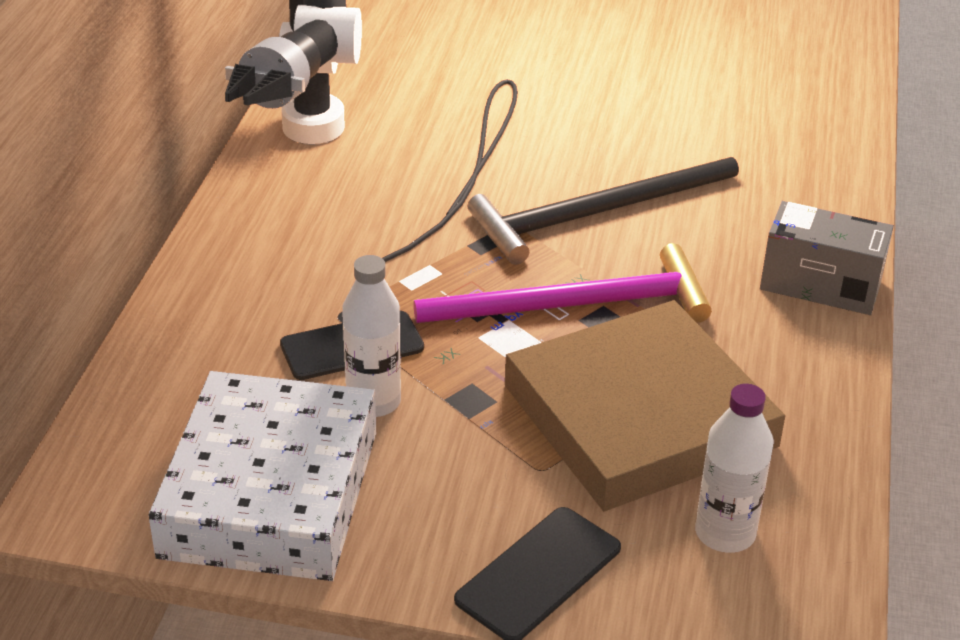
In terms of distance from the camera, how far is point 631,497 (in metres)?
1.51

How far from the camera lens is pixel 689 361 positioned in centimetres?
160.9

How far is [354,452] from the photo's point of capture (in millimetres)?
1476

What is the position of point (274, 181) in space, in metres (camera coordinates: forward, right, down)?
(1.924, -0.248, -0.167)

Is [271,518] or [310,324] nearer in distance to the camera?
[271,518]

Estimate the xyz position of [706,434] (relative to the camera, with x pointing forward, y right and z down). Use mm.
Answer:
(1526, 217, 110)

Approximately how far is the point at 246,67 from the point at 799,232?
61.6cm

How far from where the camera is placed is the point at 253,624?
2.21m

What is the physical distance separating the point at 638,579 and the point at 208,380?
45.8 centimetres

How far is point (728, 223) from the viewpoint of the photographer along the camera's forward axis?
1873 mm

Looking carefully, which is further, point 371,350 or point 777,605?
point 371,350

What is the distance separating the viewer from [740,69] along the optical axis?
2.15m

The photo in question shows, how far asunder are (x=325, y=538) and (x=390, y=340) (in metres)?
0.23

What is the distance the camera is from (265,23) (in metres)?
2.27

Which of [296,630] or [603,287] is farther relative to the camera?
[296,630]

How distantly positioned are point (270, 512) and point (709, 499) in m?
0.40

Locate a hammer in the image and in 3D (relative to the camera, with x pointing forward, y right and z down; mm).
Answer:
[578, 294], at (1728, 107, -28)

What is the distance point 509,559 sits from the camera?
1.45 m
